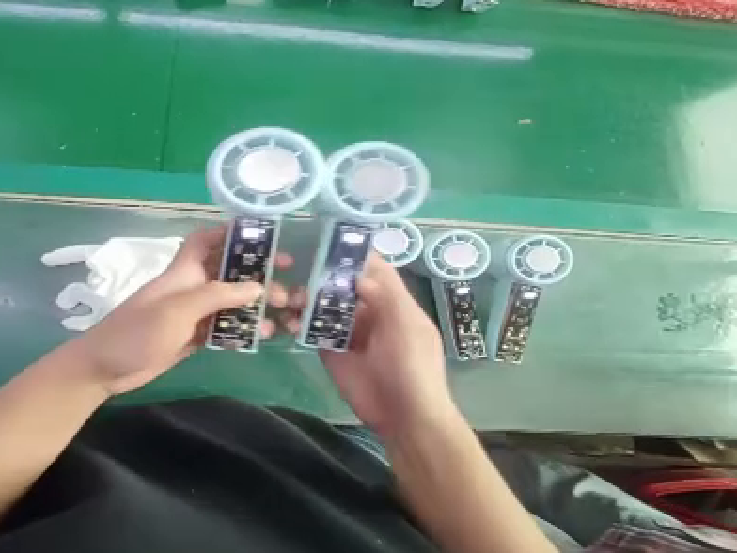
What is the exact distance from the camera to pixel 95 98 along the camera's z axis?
52.0 cm

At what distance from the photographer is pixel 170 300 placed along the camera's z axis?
0.270 m

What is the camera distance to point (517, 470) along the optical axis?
115.2cm

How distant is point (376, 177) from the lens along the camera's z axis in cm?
32.4

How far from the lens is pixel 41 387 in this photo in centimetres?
26.9

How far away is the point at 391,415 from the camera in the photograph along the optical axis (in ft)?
1.080

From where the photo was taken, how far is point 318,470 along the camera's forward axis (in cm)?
37.3

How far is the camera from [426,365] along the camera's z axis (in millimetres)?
325

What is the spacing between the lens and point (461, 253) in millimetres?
544
